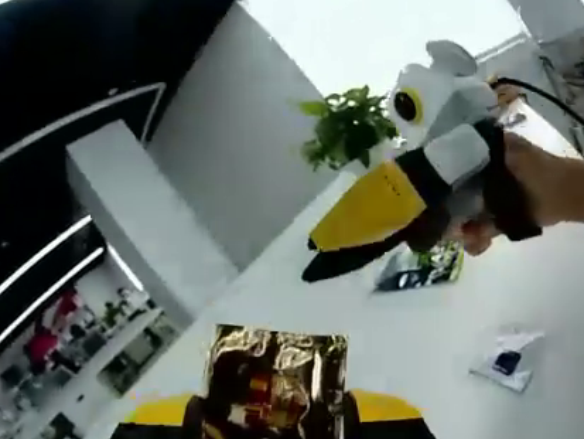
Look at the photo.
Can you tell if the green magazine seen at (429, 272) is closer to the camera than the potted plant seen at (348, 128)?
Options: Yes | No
Yes
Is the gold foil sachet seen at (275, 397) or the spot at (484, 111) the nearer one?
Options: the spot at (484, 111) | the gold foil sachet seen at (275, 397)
the gold foil sachet seen at (275, 397)
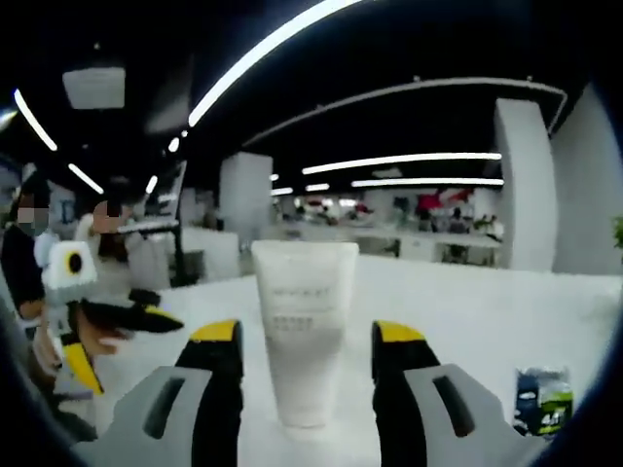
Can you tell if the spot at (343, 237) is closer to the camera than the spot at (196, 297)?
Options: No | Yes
No
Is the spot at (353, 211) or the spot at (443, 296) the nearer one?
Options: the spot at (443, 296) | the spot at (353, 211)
the spot at (443, 296)
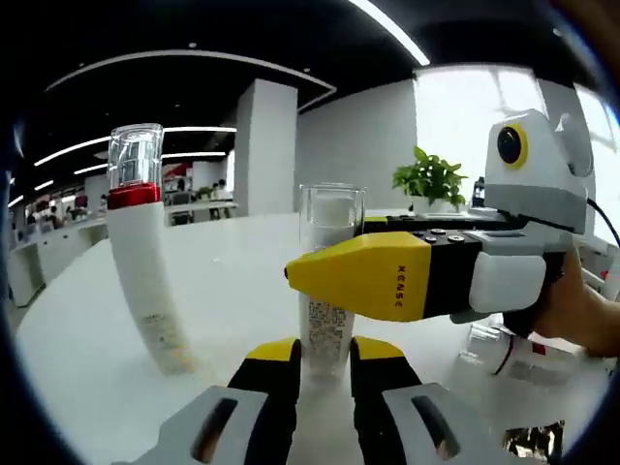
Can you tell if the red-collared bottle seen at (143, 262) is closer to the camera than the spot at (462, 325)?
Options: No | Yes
Yes
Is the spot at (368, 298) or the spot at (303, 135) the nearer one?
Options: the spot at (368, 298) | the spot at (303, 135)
the spot at (368, 298)
